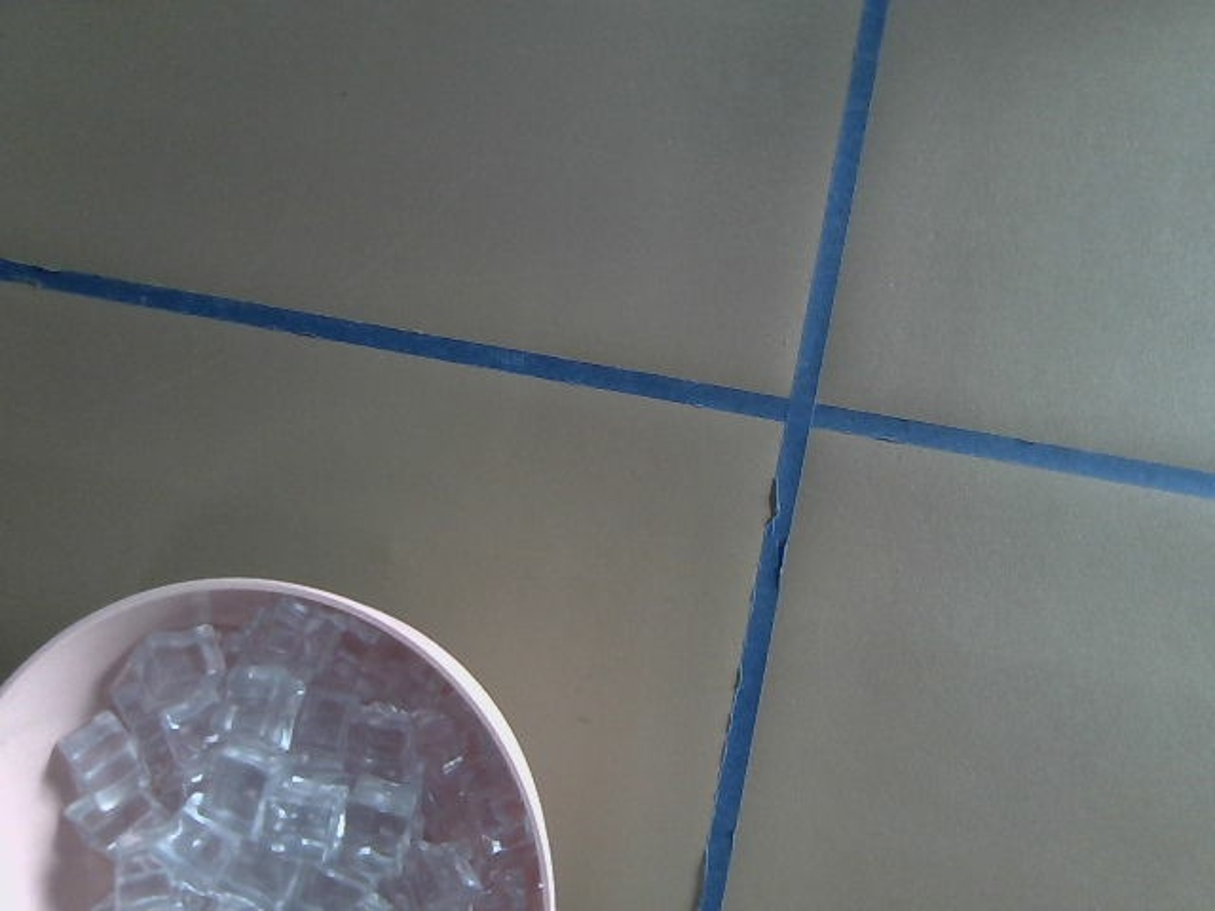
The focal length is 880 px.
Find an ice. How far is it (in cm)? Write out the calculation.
Pixel: (262, 697)
Opposite edges: (249, 739), (270, 666)
Apparent span = √((270 - 249)² + (739 - 666)²) = 76 px
Real span ≈ 2.6 cm
Depth = focal length · real span / apparent span = 880 · 2.6 / 76 = 30.1 cm
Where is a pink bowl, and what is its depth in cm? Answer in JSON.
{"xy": [52, 693], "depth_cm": 29.7}
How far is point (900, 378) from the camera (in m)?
0.360
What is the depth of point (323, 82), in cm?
39.1
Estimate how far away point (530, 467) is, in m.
0.370
